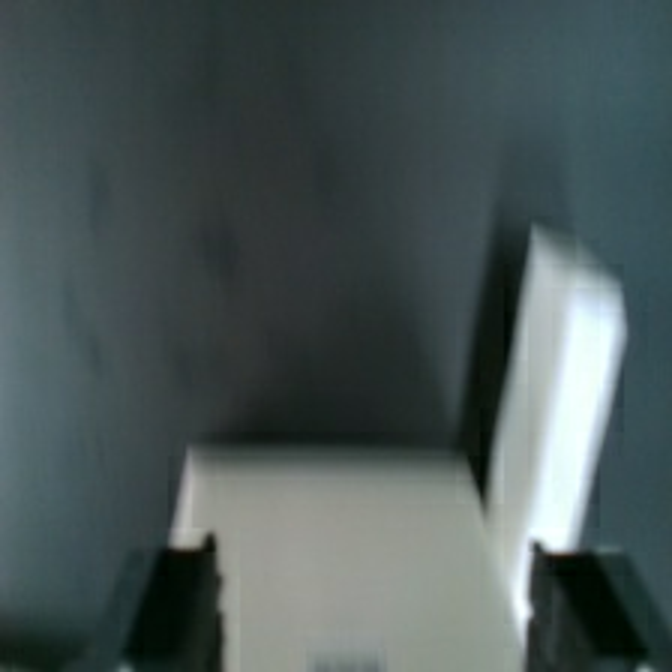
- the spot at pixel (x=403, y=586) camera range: 17 cm.
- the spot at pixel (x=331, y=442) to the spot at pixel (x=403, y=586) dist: 5 cm.
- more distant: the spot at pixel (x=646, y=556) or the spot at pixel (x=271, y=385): The spot at pixel (x=646, y=556).
